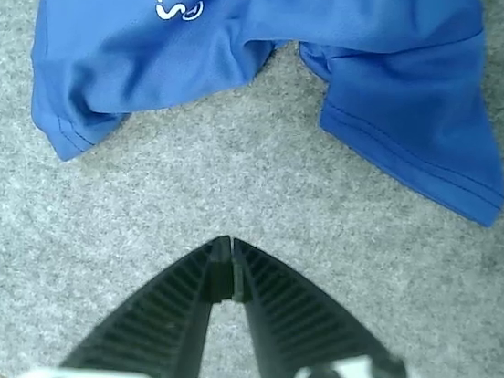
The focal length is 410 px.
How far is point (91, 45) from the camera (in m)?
0.184
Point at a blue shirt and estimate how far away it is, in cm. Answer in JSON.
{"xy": [266, 21], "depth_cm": 16.6}
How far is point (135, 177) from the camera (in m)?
0.229
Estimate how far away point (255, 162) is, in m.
0.221
